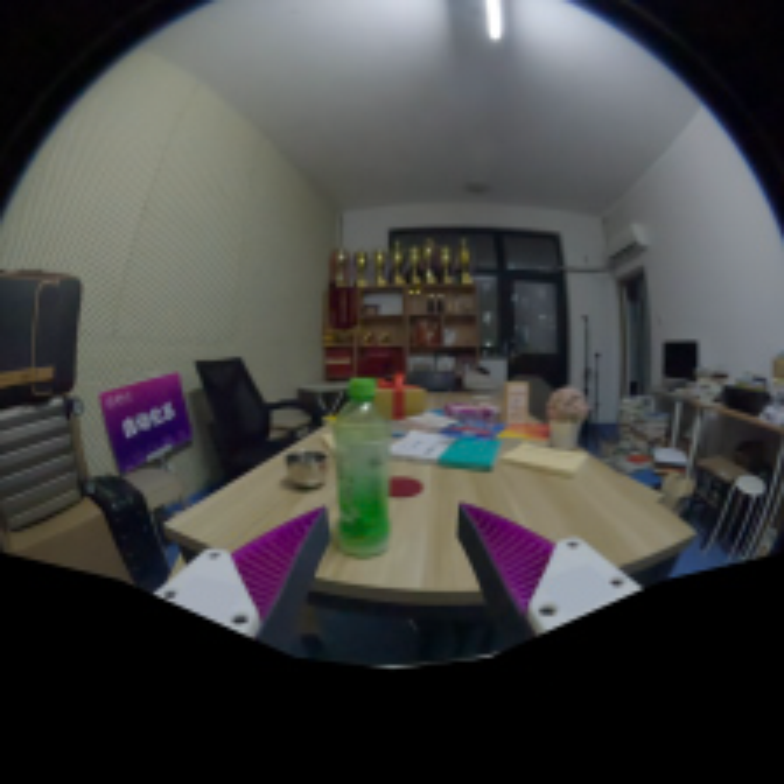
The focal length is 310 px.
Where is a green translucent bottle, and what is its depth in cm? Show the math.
Location: (362, 477)
Edges: (336, 470), (385, 467)
Size in pixels = sqrt((385 - 336)**2 + (470 - 467)**2) = 49 px
Physical size ~ 5.5 cm
Depth = focal length * physical size / size in pixels = 310 * 5.5 / 49 = 34.8 cm
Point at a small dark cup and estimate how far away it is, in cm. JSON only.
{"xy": [309, 467], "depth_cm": 51.8}
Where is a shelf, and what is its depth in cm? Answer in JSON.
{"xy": [414, 316], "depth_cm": 353.5}
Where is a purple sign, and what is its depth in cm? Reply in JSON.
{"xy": [148, 421], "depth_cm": 120.4}
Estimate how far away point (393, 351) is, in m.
3.58
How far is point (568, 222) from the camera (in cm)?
311.9
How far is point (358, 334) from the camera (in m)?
3.59
